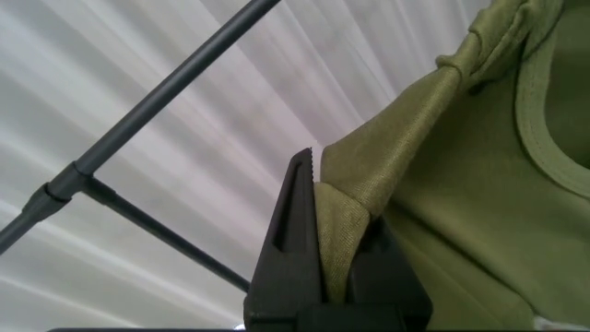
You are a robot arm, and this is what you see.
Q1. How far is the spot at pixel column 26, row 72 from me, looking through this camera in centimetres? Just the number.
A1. 74.5

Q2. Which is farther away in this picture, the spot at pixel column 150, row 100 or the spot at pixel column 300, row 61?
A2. spot at pixel column 300, row 61

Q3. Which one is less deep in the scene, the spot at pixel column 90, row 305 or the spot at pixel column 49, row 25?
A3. spot at pixel column 49, row 25

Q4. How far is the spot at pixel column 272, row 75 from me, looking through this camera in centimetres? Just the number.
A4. 103.8

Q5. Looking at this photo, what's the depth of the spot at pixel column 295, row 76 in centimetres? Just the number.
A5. 107.1

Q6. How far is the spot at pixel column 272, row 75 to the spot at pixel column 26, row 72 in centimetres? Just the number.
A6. 67.5

